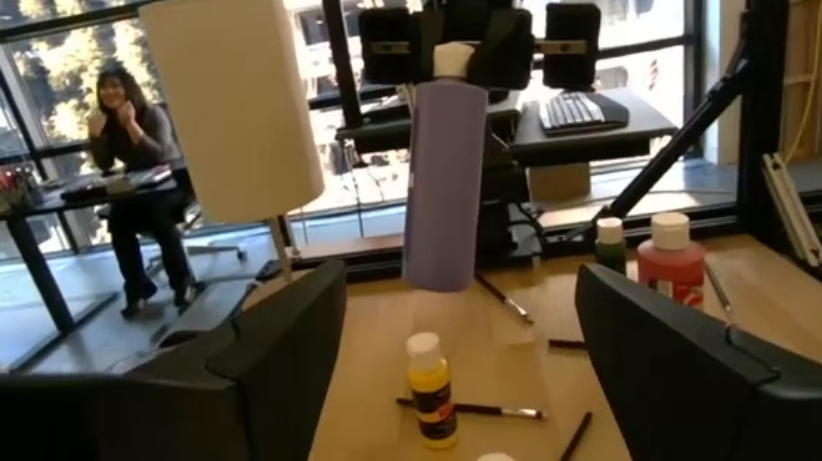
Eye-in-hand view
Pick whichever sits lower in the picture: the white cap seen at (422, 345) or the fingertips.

the white cap seen at (422, 345)

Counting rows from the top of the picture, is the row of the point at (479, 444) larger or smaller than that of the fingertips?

larger

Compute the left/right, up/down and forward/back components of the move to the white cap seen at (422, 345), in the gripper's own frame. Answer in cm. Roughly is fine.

1 cm left, 19 cm down, 23 cm forward

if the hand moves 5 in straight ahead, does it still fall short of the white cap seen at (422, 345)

yes

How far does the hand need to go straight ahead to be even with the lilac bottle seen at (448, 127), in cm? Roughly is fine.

21 cm

